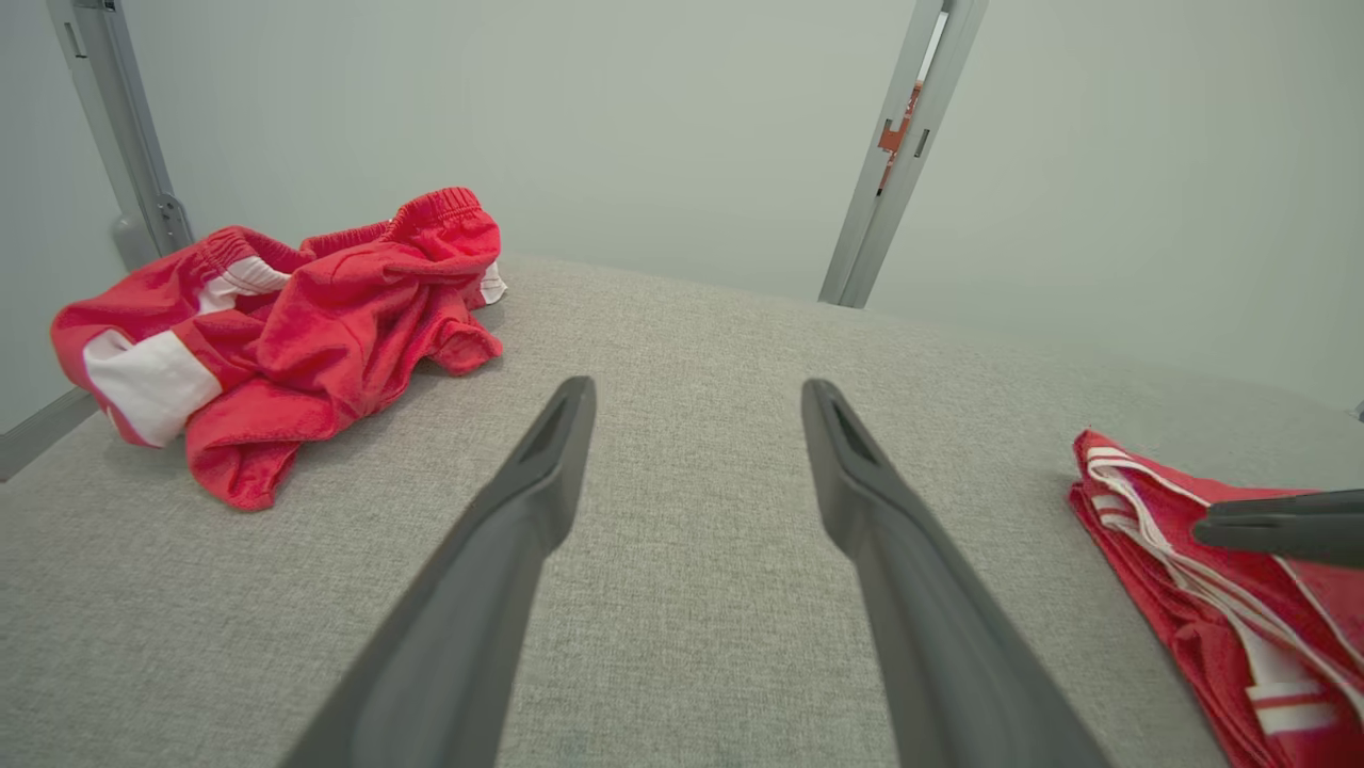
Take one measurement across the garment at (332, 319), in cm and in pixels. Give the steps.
True size ≈ 20.4 cm
Edges: (119, 432), (498, 232)
Size in pixels = √((498 − 119)² + (432 − 232)²) = 429 px
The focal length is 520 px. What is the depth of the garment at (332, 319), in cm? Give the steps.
Distance from the camera = focal length × true size / size in pixels = 520 × 20.4 / 429 = 24.7 cm
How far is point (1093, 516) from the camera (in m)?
0.267
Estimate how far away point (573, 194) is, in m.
0.719
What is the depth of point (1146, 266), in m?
0.735
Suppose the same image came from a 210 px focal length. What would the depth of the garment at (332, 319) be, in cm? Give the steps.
Distance from the camera = focal length × true size / size in pixels = 210 × 20.4 / 429 = 10.0 cm
